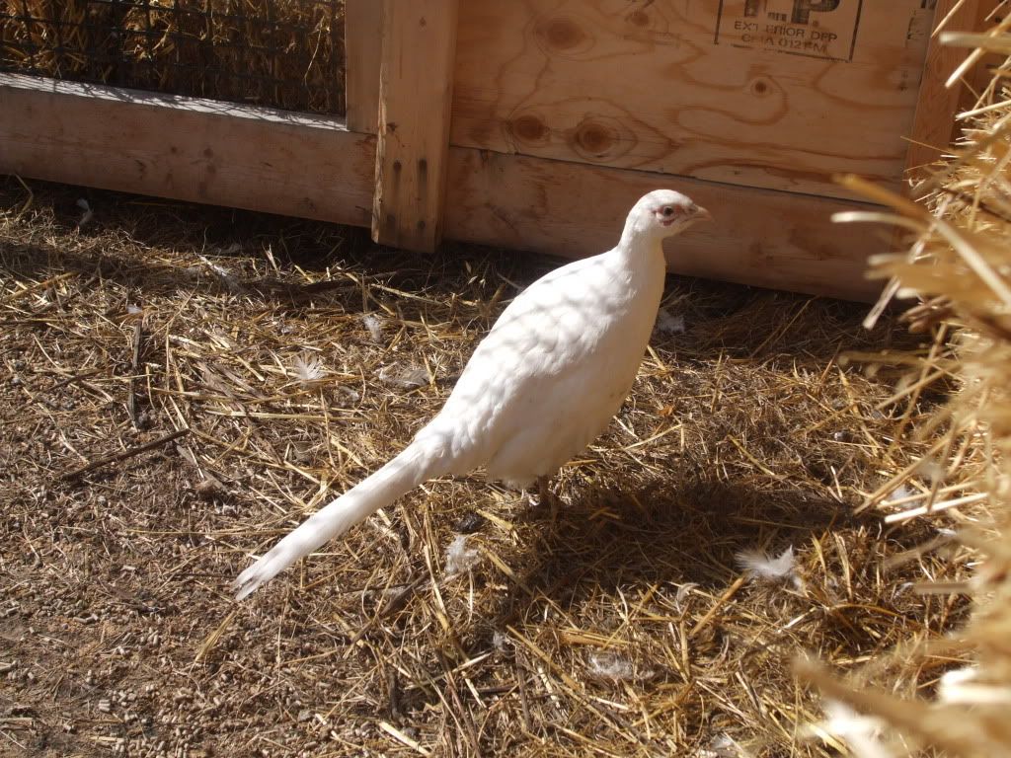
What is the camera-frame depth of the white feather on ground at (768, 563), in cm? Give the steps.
Edges: (738, 566), (796, 561)
Real span parallel to the image plane ~ 16.1 cm
Span in the image = sqrt((796 - 738)**2 + (566 - 561)**2) = 58 px
Focal length ~ 960 px
Depth = focal length * real span / span in the image = 960 * 16.1 / 58 = 266.5 cm
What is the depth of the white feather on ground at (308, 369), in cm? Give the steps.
Edges: (293, 370), (326, 370)
Real span parallel to the image plane ~ 11.4 cm
Span in the image = 326 - 293 = 33 px
Depth = focal length * real span / span in the image = 960 * 11.4 / 33 = 331.6 cm
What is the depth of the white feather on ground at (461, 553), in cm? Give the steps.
Edges: (460, 534), (460, 574)
Real span parallel to the image plane ~ 11.2 cm
Span in the image = 574 - 534 = 40 px
Depth = focal length * real span / span in the image = 960 * 11.2 / 40 = 268.8 cm
